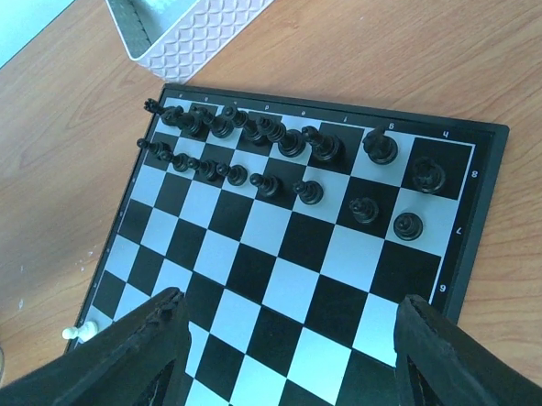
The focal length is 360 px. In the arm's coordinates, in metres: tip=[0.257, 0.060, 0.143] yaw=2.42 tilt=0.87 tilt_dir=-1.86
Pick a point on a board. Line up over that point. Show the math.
Board: pixel (293, 286)
Spot straight below the gripper: (393, 297)
Error right in the image ~ -0.061 m
Error up in the image ~ 0.007 m
Image right, in the arm's axes = (cos(yaw), sin(yaw)) = (cos(2.42), sin(2.42)) = (-0.751, 0.661)
Image up, in the arm's axes = (-sin(yaw), cos(yaw)) = (-0.661, -0.751)
Move = error right * image right + error up * image up = -0.061 * (-0.751, 0.661) + 0.007 * (-0.661, -0.751) = (0.041, -0.046) m
Target = tip + move = (0.257, 0.060) + (0.041, -0.046) = (0.298, 0.014) m
Distance to move = sqrt(0.041**2 + (-0.046)**2) = 0.062 m
Lined up before the move (within 0.02 m)? 0.062 >= 0.02, so no
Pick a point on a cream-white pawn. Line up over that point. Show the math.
Cream-white pawn: pixel (82, 332)
Spot straight below the gripper: (393, 297)
Error right in the image ~ -0.248 m
Error up in the image ~ -0.029 m
Image right, in the arm's axes = (cos(yaw), sin(yaw)) = (cos(2.42), sin(2.42)) = (-0.751, 0.661)
Image up, in the arm's axes = (-sin(yaw), cos(yaw)) = (-0.661, -0.751)
Move = error right * image right + error up * image up = -0.248 * (-0.751, 0.661) + (-0.029) * (-0.661, -0.751) = (0.205, -0.142) m
Target = tip + move = (0.257, 0.060) + (0.205, -0.142) = (0.462, -0.082) m
Distance to move = sqrt(0.205**2 + (-0.142)**2) = 0.249 m
Lined up before the move (within 0.02 m)? 0.249 >= 0.02, so no
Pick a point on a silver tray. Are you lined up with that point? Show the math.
Silver tray: pixel (167, 32)
Spot straight below the gripper: (393, 297)
Error right in the image ~ -0.156 m
Error up in the image ~ 0.205 m
Image right, in the arm's axes = (cos(yaw), sin(yaw)) = (cos(2.42), sin(2.42)) = (-0.751, 0.661)
Image up, in the arm's axes = (-sin(yaw), cos(yaw)) = (-0.661, -0.751)
Move = error right * image right + error up * image up = -0.156 * (-0.751, 0.661) + 0.205 * (-0.661, -0.751) = (-0.018, -0.257) m
Target = tip + move = (0.257, 0.060) + (-0.018, -0.257) = (0.239, -0.197) m
Distance to move = sqrt((-0.018)**2 + (-0.257)**2) = 0.258 m
Lined up (within 0.02 m)? 0.258 >= 0.02, so no
